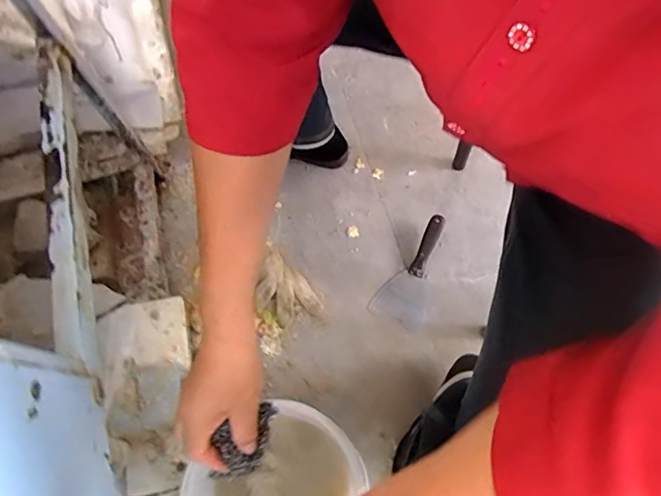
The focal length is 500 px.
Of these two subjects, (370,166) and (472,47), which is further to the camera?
(370,166)

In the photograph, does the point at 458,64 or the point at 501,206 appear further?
the point at 501,206

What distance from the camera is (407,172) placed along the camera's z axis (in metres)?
1.010

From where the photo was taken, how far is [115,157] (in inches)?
37.46

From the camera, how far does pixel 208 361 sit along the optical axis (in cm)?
41.4

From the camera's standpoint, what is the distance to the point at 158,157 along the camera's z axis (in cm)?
104.7

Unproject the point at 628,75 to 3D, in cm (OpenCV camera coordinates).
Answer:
(11.4, -6.6, 19.2)

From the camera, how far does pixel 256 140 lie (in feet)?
1.156

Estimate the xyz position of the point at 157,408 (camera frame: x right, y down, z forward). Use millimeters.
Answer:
(-235, 217, 682)

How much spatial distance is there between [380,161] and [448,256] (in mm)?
243

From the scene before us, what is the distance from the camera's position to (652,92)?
189 millimetres

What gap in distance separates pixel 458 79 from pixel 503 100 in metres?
0.027

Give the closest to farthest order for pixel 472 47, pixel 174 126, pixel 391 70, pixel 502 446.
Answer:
pixel 472 47 → pixel 502 446 → pixel 174 126 → pixel 391 70

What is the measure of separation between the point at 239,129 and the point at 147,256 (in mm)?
601

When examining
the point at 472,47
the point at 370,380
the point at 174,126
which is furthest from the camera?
the point at 174,126

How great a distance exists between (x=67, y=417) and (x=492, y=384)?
0.372 metres

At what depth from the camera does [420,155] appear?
1030 mm

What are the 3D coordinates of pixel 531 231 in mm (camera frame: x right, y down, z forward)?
(168, -14, 419)

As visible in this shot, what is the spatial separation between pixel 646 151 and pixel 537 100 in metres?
0.051

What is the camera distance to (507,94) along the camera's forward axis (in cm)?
24.3

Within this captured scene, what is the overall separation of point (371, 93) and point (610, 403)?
2.996 ft

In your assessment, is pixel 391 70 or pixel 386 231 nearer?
pixel 386 231

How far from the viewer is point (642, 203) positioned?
0.773 feet
